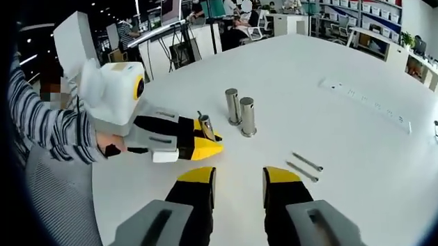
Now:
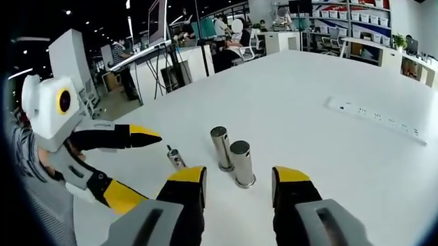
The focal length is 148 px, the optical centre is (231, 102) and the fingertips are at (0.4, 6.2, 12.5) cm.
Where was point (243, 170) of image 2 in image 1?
[248, 120]
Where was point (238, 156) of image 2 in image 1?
[245, 108]
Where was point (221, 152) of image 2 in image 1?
[232, 109]
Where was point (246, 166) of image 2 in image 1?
[250, 117]
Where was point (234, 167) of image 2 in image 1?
[241, 121]
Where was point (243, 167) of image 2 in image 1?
[248, 118]
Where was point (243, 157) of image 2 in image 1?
[248, 108]
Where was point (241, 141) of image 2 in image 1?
[248, 98]
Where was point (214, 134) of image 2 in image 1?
[228, 92]
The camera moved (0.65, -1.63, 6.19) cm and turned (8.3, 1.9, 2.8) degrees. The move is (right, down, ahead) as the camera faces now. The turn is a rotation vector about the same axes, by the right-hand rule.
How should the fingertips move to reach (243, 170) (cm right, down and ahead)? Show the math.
Same point in image 1: (248, 120)
Lens distortion: too large to triangulate
Depth by eye ≈ 14.3 cm
Right of the camera ≈ 1.3 cm
Down from the camera ≈ 7.0 cm
From the fingertips = (right, down, depth) − fingertips = (1.3, 7.0, 14.3) − (0.4, 6.2, 12.5) = (0.9, 0.8, 1.8) cm
Between the fingers? no
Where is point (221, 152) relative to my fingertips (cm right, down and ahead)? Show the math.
Same point in image 1: (232, 109)
Lens distortion: too large to triangulate
Depth by eye ≈ 17.2 cm
Right of the camera ≈ -1.1 cm
Down from the camera ≈ 6.1 cm
From the fingertips = (right, down, depth) − fingertips = (-1.1, 6.1, 17.2) − (0.4, 6.2, 12.5) = (-1.5, -0.1, 4.7) cm
Between the fingers? no
